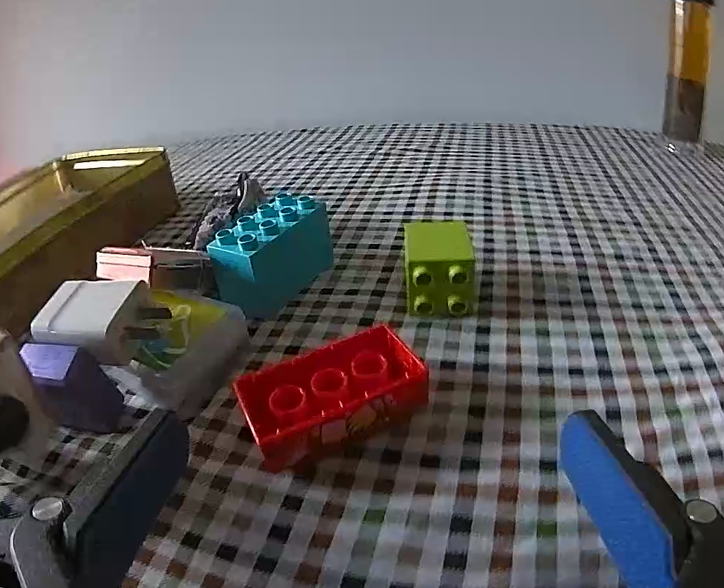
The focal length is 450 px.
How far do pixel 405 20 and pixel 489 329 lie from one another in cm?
41.8

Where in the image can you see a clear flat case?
(193, 358)

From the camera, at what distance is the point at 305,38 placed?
1.575 feet

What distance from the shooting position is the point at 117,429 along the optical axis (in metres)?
0.163

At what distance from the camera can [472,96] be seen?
0.489 m

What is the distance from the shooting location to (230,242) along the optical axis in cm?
20.5

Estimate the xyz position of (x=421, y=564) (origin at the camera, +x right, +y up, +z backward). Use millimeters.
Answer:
(17, -79, -113)

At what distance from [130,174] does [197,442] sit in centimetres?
22.1

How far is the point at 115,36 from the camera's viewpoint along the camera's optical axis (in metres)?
0.501

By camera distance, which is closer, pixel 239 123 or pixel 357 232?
pixel 357 232

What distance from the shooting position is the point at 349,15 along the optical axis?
45.6 centimetres

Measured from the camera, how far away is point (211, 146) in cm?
52.8

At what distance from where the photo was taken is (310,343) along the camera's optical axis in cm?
20.1

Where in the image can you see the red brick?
[332, 398]

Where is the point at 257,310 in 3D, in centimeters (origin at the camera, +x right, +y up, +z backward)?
(-5.1, -0.8, -21.4)

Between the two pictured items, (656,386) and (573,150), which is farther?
(573,150)

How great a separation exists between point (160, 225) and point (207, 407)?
0.694 feet

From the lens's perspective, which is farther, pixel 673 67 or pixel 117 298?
pixel 673 67

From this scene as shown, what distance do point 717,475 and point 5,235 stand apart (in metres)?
0.558
